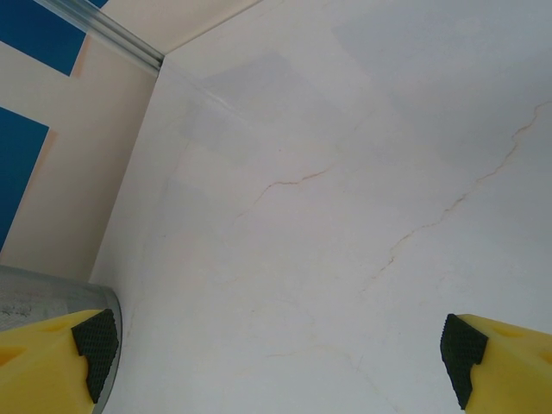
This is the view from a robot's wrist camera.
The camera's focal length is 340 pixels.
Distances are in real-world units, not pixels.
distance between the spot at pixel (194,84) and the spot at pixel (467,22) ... 16.5 inches
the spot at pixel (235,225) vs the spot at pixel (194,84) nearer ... The spot at pixel (235,225)
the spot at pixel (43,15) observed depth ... 24.4 inches
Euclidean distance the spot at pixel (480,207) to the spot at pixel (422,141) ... 2.7 inches
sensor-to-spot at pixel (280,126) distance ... 15.0 inches
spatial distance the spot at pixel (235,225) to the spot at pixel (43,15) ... 23.1 inches
